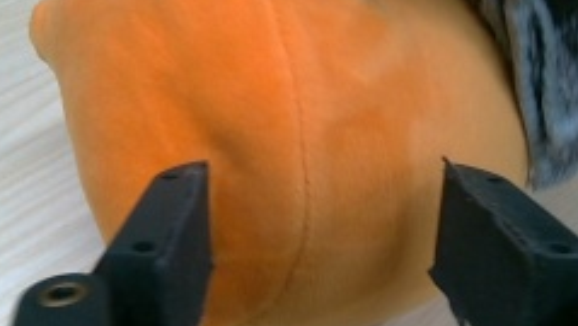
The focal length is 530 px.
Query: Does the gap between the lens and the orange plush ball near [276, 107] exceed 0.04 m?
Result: Yes.
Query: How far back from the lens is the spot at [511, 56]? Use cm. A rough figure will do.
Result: About 14 cm.
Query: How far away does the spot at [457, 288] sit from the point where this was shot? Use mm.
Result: About 91 mm.
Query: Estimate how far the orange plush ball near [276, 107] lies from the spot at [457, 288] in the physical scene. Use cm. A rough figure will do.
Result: About 4 cm.
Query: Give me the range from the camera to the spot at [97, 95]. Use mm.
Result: About 105 mm.
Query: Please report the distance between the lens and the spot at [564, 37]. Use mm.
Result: About 134 mm.
